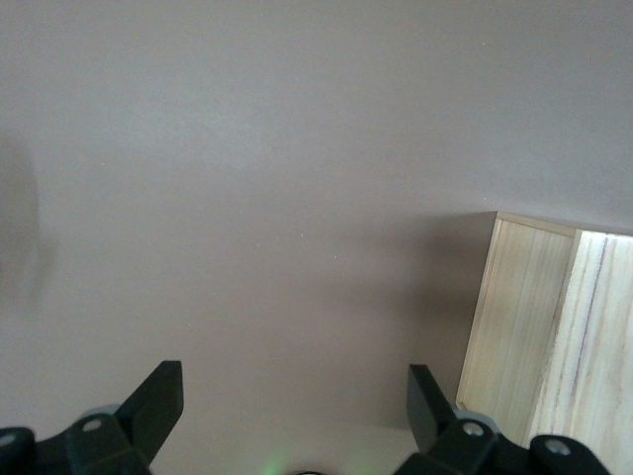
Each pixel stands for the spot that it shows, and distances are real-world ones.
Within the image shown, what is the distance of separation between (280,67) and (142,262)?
0.393 m

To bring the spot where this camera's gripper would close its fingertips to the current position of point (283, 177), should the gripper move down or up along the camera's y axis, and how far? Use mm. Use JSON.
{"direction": "up", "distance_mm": 166}

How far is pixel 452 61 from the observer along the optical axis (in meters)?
0.587

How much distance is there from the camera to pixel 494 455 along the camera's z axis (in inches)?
3.79

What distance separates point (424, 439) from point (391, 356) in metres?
0.570

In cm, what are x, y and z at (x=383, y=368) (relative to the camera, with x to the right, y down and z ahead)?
(11.2, 22.3, 67.4)

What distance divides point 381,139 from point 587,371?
0.414m

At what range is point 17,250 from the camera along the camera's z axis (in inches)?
25.67

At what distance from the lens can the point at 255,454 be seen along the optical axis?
27.89 inches

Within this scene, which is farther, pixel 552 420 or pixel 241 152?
pixel 241 152

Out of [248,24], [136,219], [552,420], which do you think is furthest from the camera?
[136,219]

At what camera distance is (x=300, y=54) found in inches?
23.22

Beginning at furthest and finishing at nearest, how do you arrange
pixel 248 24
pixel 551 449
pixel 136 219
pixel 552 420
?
pixel 136 219 → pixel 248 24 → pixel 552 420 → pixel 551 449

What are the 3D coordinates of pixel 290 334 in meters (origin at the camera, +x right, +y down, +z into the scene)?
(-0.051, 0.162, 0.667)

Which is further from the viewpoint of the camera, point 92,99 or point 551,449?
point 92,99

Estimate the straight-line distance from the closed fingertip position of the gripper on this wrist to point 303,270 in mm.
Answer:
484

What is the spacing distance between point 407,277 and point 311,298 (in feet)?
0.550

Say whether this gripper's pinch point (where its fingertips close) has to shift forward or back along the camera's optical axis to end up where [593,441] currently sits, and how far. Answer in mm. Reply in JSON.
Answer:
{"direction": "forward", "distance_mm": 290}

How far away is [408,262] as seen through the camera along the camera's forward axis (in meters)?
0.641

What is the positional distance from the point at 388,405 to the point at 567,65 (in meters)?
0.629

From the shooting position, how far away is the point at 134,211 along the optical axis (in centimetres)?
63.6

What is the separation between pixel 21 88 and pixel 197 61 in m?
0.287

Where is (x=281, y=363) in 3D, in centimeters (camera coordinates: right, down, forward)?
(-6.8, 21.5, 67.7)

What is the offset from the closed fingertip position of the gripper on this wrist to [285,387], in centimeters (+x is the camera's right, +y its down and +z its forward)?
(-5.1, 19.8, 52.0)

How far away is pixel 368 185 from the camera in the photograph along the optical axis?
2.039ft

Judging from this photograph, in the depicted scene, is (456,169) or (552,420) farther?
(456,169)

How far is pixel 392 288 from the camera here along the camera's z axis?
64.9cm
